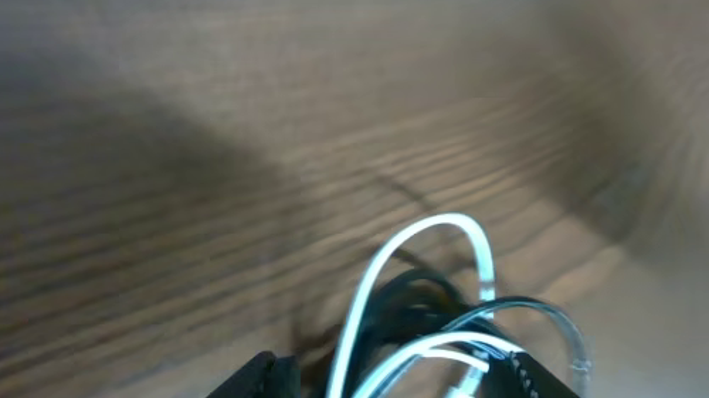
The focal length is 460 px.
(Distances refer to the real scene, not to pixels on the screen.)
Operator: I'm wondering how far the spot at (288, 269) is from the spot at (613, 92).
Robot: 0.293 meters or so.
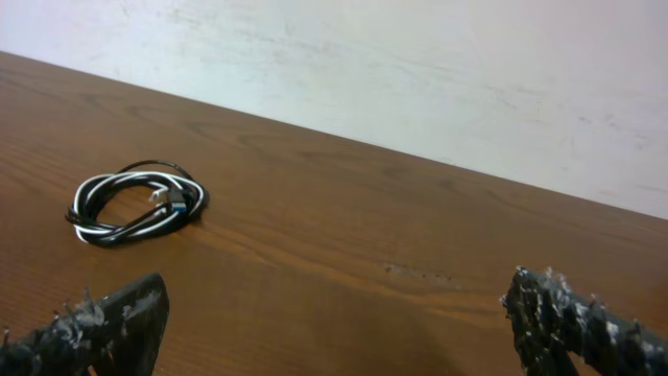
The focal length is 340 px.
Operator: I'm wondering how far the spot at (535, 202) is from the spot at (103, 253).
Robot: 0.589 meters or so.
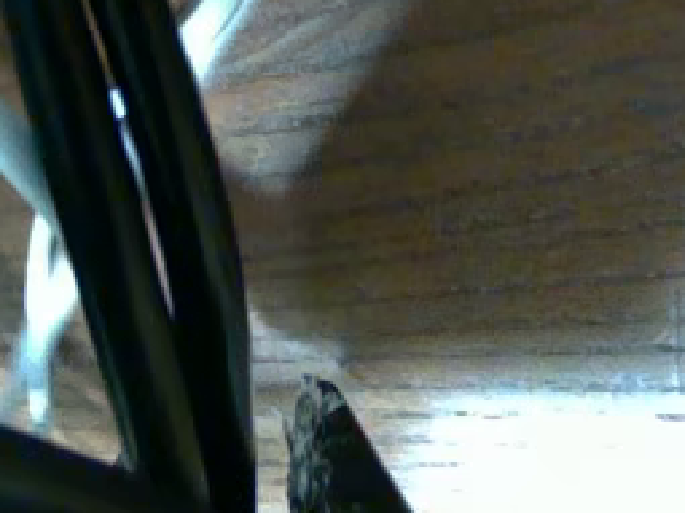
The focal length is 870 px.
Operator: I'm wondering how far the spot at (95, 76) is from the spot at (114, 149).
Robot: 0.007 meters or so.
